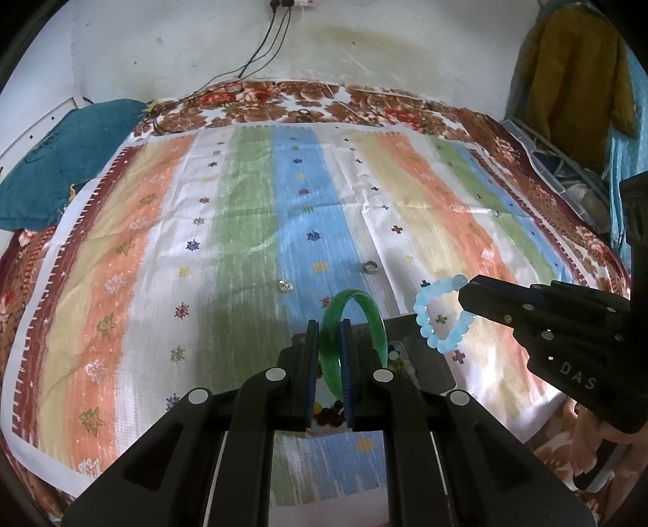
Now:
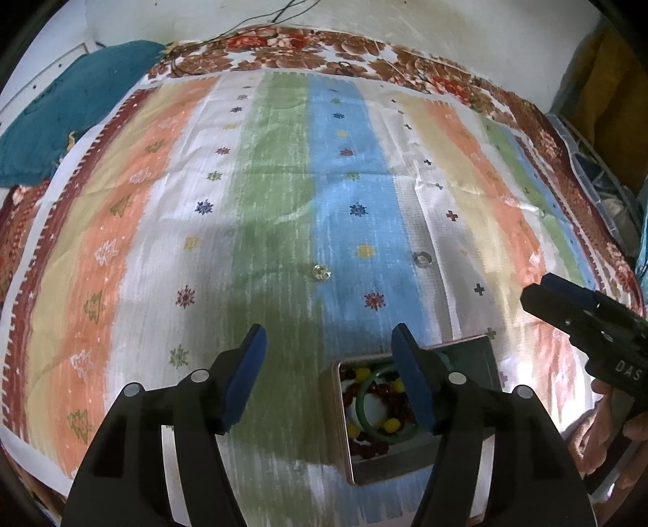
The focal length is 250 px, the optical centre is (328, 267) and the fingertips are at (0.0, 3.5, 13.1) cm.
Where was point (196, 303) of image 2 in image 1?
[190, 315]
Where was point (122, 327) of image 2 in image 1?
[131, 338]
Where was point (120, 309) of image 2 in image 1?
[130, 326]
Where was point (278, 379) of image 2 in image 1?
[254, 366]
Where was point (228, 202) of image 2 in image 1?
[211, 241]
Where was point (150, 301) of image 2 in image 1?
[154, 317]
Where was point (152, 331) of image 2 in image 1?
[156, 339]
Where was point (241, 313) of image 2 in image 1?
[225, 319]
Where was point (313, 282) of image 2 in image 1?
[279, 293]
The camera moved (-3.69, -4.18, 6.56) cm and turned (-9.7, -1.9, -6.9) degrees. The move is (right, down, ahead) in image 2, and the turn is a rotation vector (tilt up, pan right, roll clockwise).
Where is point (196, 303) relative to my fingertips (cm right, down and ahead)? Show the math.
Same point in image 1: (190, 315)
Lens distortion: significant, but it mostly cancels in the depth
With the camera's turn undone = (190, 315) rotated by (9.7, 1.9, 6.9) degrees = (200, 256)
Parallax in y = 256 - 303 = -47 px
Pixels from centre = 256 - 267 = -11 px
Depth = (focal length × move down - pixels from centre × move ahead) / parallax = (250 × (-4.18) - (-11) × 6.56) / (-47) = (-1045 - (-72.16)) / (-47) = -972.84 / (-47) = 20.7 cm
Right of the camera ≈ -12.3 cm
Down from the camera ≈ 3.3 cm
Offset = (right, down, depth) - fingertips = (-12.3, 3.3, 20.7) - (0.0, 3.5, 13.1) = (-12.3, -0.2, 7.6) cm
Between the fingers? no
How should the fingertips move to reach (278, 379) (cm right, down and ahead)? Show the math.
Same point in image 1: (254, 366)
Lens distortion: small
With the camera's turn undone = (254, 366) rotated by (9.7, 1.9, 6.9) degrees = (258, 311)
Parallax in y = 311 - 379 = -68 px
Pixels from centre = 311 - 267 = 44 px
Depth = (focal length × move down - pixels from centre × move ahead) / parallax = (250 × (-4.18) - 44 × 6.56) / (-68) = (-1045 - 288.64) / (-68) = -1333.64 / (-68) = 19.6 cm
Right of the camera ≈ -4.3 cm
Down from the camera ≈ 9.6 cm
Offset = (right, down, depth) - fingertips = (-4.3, 9.6, 19.6) - (0.0, 3.5, 13.1) = (-4.3, 6.1, 6.5) cm
Between the fingers? no
